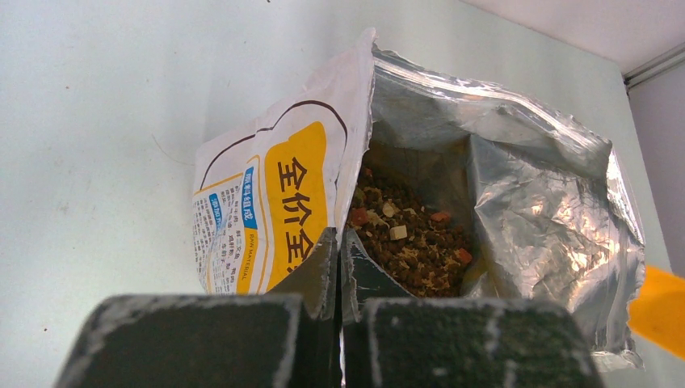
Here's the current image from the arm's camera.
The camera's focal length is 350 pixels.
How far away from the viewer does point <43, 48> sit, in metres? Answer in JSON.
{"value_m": 0.357}
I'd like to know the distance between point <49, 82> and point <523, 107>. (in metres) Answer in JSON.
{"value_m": 0.434}
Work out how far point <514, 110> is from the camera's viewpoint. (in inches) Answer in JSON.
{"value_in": 7.1}
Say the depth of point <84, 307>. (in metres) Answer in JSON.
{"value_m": 0.307}
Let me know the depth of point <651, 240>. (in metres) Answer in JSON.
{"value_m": 0.637}
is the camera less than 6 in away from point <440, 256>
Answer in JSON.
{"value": false}
